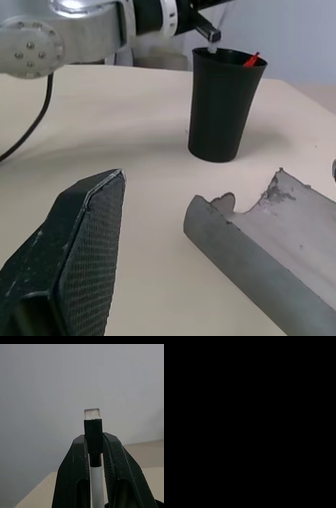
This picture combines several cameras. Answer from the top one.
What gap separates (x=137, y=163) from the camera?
38.8 cm

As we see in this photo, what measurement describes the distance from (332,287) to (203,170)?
180mm

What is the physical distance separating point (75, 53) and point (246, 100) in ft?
0.604

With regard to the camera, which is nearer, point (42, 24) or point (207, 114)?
point (42, 24)

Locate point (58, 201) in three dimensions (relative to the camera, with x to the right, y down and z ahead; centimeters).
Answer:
(-2.2, 0.7, 7.6)

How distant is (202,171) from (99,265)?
321 mm

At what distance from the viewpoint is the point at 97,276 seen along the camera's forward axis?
0.252ft

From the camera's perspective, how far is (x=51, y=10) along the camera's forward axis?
0.915ft

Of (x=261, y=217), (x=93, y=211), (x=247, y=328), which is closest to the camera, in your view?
(x=93, y=211)

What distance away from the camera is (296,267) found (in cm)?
27.2

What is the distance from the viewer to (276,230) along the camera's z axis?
312 mm

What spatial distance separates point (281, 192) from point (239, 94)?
0.111 metres

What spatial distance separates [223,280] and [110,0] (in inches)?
9.09

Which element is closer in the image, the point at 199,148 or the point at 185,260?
the point at 185,260

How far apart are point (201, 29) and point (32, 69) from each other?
159mm

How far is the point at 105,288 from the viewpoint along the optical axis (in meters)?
0.083

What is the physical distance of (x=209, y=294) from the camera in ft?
0.801

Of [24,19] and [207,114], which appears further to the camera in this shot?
[207,114]

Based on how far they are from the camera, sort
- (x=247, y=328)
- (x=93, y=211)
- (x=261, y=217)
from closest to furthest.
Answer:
(x=93, y=211) < (x=247, y=328) < (x=261, y=217)

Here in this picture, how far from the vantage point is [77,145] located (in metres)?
0.405

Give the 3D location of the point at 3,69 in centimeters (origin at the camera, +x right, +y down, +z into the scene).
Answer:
(-12.7, -7.6, 29.0)

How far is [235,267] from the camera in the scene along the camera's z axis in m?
0.253

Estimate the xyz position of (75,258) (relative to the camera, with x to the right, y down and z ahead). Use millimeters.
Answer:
(-16, 16, 66)
